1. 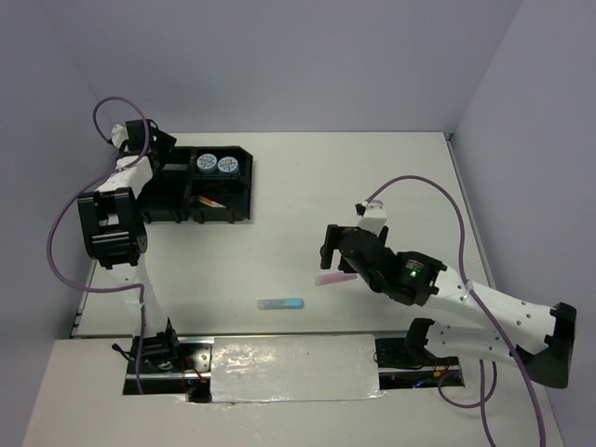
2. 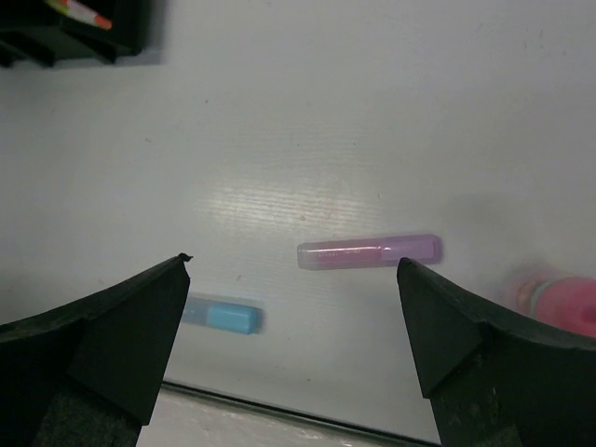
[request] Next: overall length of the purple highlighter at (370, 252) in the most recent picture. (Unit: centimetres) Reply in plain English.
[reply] 12 cm end to end.
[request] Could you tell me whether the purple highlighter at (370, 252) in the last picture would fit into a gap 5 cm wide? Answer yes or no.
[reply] Yes
